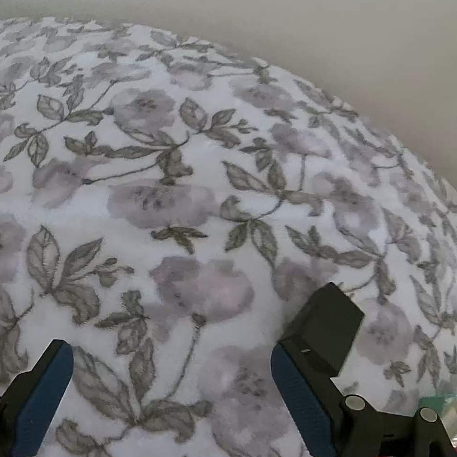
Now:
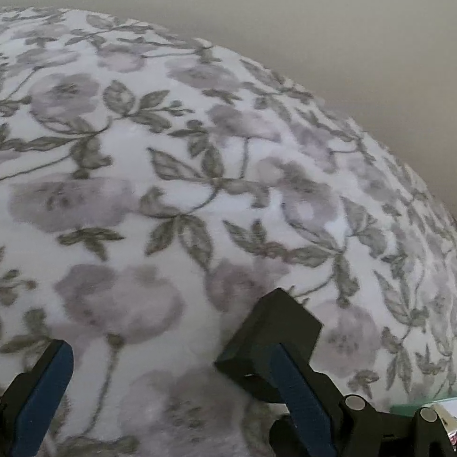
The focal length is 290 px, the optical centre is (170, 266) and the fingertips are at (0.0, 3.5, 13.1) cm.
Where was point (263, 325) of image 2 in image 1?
[313, 314]
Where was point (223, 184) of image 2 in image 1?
[286, 195]
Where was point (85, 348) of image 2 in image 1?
[174, 325]
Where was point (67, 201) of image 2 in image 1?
[159, 203]
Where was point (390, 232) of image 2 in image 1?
[425, 241]
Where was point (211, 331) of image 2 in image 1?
[275, 315]
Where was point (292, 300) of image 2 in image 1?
[341, 293]
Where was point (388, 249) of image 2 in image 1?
[422, 256]
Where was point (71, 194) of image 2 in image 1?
[163, 197]
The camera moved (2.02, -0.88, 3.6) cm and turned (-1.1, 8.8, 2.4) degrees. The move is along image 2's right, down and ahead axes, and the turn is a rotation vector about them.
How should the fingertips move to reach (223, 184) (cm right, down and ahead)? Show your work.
In image 1: (286, 195)
Lens distortion: too large to triangulate
Estimated depth: about 17.7 cm
Right of the camera: about 3.3 cm
Down from the camera: about -5.2 cm
Offset = (right, down, depth) - fingertips = (3.3, -5.2, 17.7) - (0.0, 3.5, 13.1) = (3.3, -8.7, 4.6) cm
Would closing now pinch that exact spot? no
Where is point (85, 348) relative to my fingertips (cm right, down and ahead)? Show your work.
In image 1: (174, 325)
Lens distortion: too large to triangulate
Estimated depth: about 14.0 cm
Right of the camera: about -4.3 cm
Down from the camera: about 4.2 cm
Offset = (right, down, depth) - fingertips = (-4.3, 4.2, 14.0) - (0.0, 3.5, 13.1) = (-4.3, 0.7, 0.9) cm
Would closing now pinch that exact spot? maybe
